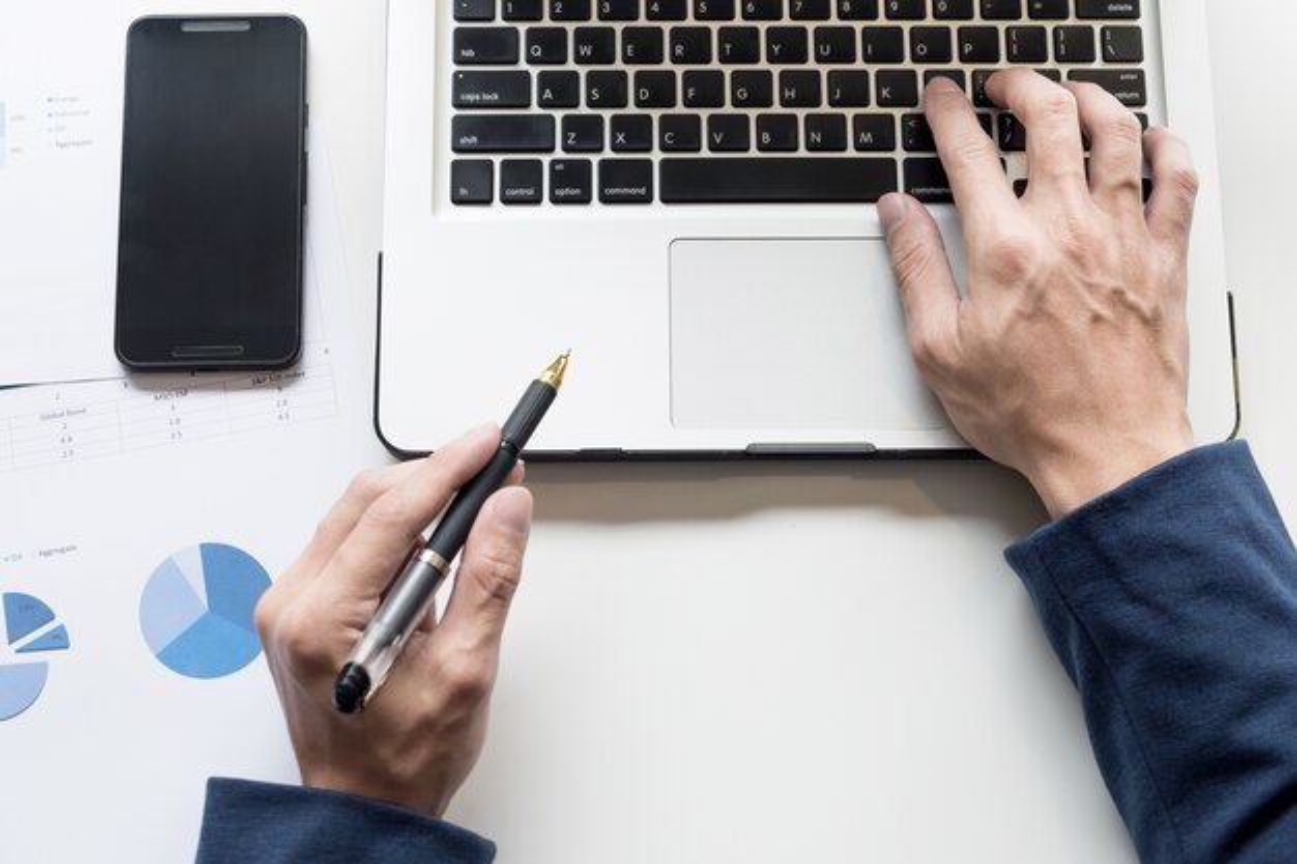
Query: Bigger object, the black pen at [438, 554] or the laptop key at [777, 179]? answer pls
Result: the black pen
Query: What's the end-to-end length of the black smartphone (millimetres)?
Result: 143 mm
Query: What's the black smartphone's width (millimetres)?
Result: 74 mm
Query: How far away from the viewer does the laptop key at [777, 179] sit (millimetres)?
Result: 693 mm
